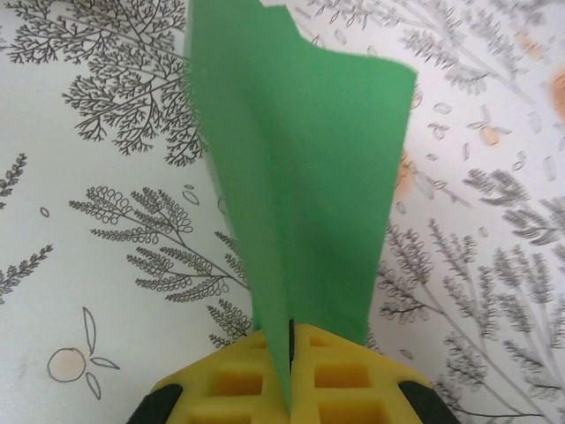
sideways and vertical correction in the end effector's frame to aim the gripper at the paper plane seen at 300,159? right 4 mm and up 38 mm
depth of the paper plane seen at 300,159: 119 mm
